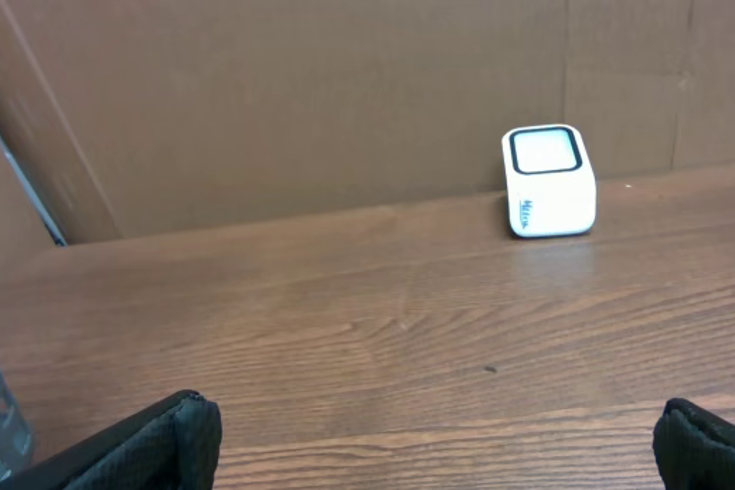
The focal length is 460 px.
Q1. Which side of the fingers is the grey basket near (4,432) on, and how far over?
A1. Left 0.223 m.

Q2. In the approach direction, what's the distance between the fingertips and the grey basket?
A2. 0.102 m.

